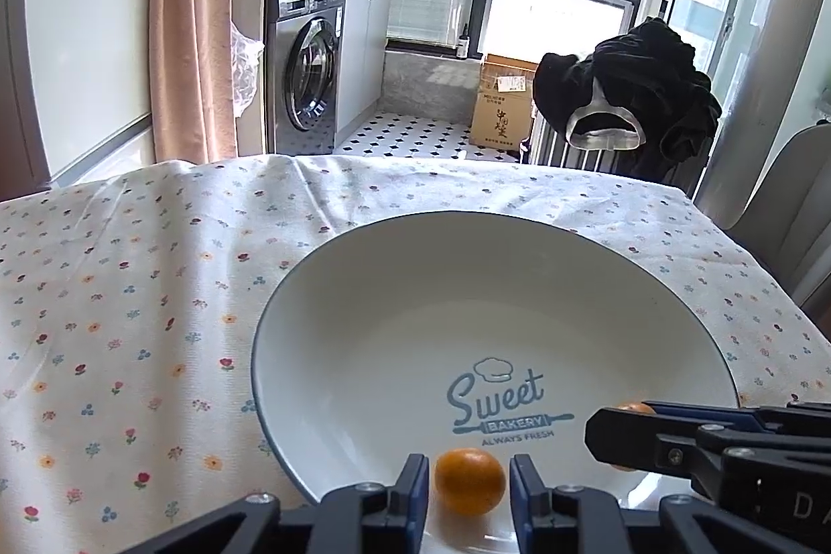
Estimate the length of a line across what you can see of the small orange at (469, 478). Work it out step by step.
Real span ~ 2.5 cm
Edges: (469, 448), (469, 516)
Span in the image = 516 - 448 = 68 px
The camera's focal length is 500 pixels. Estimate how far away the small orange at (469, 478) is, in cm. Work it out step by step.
Depth = focal length * real span / span in the image = 500 * 2.5 / 68 = 18.4 cm
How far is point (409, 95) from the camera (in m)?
2.53
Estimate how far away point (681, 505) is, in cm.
8.8
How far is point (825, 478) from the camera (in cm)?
8.2
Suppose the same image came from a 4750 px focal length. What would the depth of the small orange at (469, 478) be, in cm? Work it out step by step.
Depth = focal length * real span / span in the image = 4750 * 2.5 / 68 = 174.6 cm
